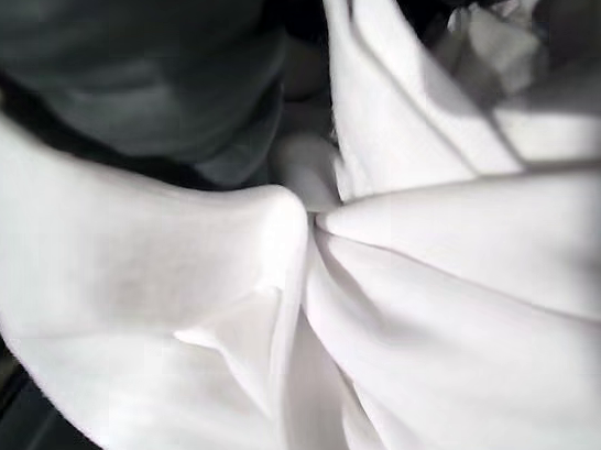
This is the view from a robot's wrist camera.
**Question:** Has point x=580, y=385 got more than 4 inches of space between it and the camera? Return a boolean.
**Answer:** False

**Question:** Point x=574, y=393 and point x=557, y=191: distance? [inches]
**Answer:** 1.5 inches

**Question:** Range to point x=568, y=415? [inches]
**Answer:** 2.5 inches

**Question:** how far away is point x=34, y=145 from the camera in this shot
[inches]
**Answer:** 2.5 inches

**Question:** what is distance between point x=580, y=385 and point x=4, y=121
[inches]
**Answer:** 4.5 inches

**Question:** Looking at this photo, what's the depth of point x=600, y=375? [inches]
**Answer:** 2.4 inches

